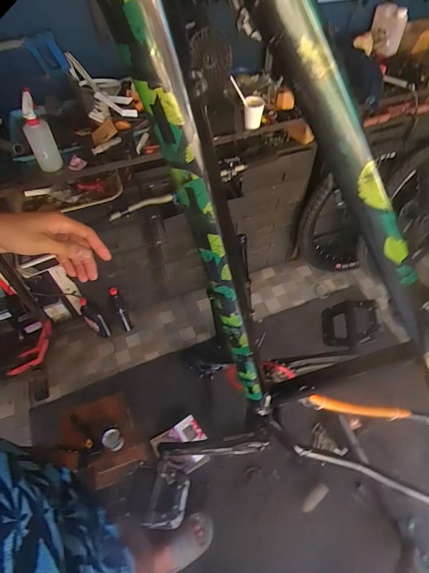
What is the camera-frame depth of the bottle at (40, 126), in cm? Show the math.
Edges: (23, 89), (60, 169)
True size parallel to the image plane: about 27.0 cm
Size in pixels = sqrt((60 - 23)^2 + (169 - 89)^2) = 88 px
Focal length: about 360 px
Distance = focal length * true size / size in pixels = 360 * 27.0 / 88 = 110.5 cm
